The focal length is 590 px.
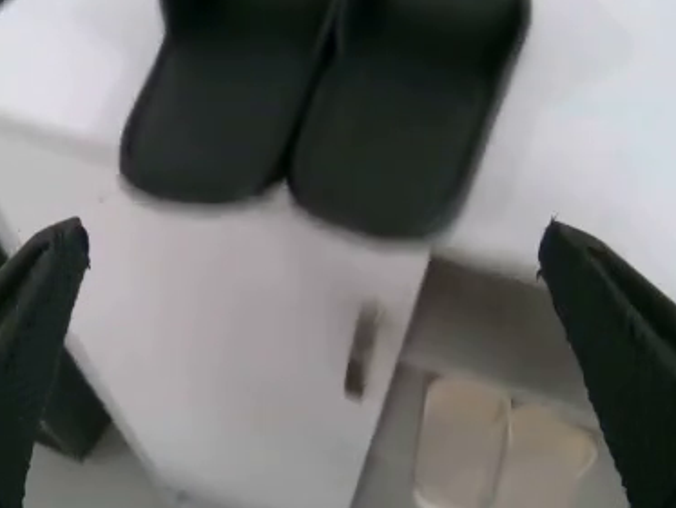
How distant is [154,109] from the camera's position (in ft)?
1.036

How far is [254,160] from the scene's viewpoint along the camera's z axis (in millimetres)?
301

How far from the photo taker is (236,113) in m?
0.316

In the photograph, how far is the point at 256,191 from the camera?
292mm

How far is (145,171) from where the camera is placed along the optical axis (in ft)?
0.967

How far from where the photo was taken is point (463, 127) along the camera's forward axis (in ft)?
1.028
